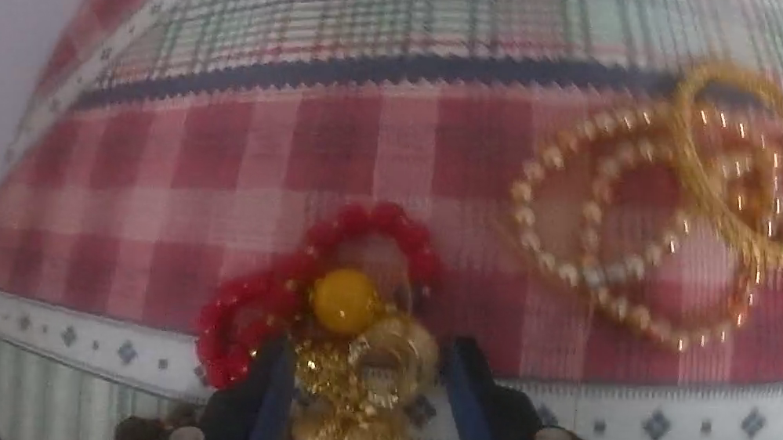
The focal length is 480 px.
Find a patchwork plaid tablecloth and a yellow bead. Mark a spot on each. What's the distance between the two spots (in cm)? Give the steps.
Patchwork plaid tablecloth: at (377, 31), depth ≈ 15.9 cm
Yellow bead: at (342, 300), depth ≈ 12.5 cm
Gap across the image ≈ 8.7 cm
Depth gap = 15.9 − 12.5 = 3.4 cm
Total distance = √(gap across the image² + depth gap²) = √(8.7² + 3.4²) = 9.3 cm
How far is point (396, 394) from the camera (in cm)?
11.7
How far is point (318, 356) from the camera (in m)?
0.126
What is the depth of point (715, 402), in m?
0.100
